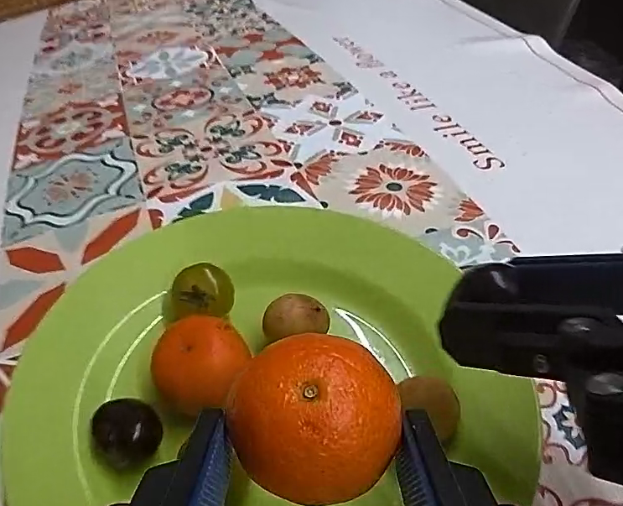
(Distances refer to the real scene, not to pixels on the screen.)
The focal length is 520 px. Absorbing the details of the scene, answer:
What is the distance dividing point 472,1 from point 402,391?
0.68 metres

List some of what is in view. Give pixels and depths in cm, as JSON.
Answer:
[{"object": "dark fruit", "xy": [127, 435], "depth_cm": 17.0}, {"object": "green fruit", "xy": [202, 289], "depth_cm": 21.9}]

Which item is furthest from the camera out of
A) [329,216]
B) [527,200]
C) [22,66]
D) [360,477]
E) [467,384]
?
[22,66]

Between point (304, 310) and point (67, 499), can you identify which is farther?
point (304, 310)

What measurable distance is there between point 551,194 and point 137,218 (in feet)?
0.89

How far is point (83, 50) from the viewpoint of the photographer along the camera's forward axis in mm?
532

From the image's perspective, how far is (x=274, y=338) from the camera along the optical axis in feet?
0.69

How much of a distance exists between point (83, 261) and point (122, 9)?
1.784ft

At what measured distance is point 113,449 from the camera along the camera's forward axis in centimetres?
16.9

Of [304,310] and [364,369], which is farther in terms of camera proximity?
[304,310]

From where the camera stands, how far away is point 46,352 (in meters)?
0.20

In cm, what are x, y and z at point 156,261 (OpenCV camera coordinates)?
(-7.6, 0.4, 24.6)

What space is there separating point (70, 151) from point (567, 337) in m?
0.37

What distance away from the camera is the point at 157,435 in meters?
0.18

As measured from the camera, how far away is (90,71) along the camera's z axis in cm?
47.8

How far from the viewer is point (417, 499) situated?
90 millimetres

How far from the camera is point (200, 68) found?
46.7cm

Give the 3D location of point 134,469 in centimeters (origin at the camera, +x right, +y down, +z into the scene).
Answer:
(-6.9, 8.2, 17.8)
